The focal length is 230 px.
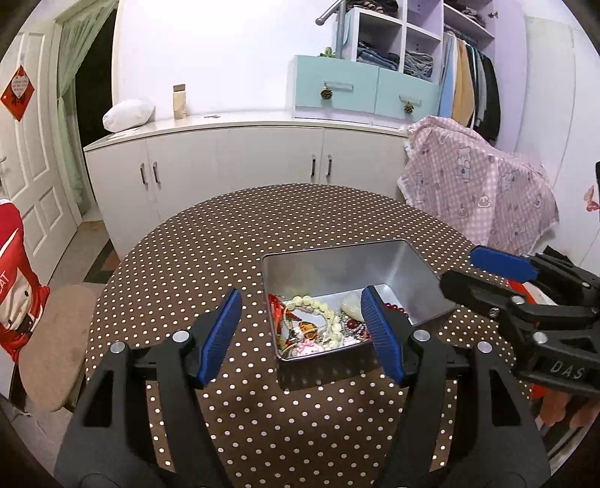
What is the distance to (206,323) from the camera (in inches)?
3.25

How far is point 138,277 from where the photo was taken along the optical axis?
0.225m

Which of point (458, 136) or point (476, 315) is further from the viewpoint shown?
point (458, 136)

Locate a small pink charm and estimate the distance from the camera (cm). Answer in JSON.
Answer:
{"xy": [308, 347], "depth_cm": 17.9}

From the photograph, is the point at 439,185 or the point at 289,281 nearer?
the point at 289,281

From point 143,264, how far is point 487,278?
0.474m

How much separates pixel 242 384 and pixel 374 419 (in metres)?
0.107

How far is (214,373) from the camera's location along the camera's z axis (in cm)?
6.7

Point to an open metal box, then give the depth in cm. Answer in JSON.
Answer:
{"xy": [338, 250], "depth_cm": 19.9}

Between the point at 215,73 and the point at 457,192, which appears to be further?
the point at 215,73

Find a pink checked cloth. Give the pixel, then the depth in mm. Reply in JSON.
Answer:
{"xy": [484, 195], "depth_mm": 588}

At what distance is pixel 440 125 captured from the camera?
84.8cm

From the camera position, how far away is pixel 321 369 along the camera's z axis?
130 millimetres

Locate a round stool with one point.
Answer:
[53,338]

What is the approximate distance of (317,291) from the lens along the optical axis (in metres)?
0.223

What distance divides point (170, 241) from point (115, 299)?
119 mm

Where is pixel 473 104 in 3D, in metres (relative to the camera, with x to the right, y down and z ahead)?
(0.901, -0.670, 0.822)

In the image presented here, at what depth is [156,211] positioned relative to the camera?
0.931 metres

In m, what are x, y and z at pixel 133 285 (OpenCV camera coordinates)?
(-0.198, 0.062, 0.215)

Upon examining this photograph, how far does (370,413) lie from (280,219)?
285mm

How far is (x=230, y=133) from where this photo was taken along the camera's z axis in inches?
31.95
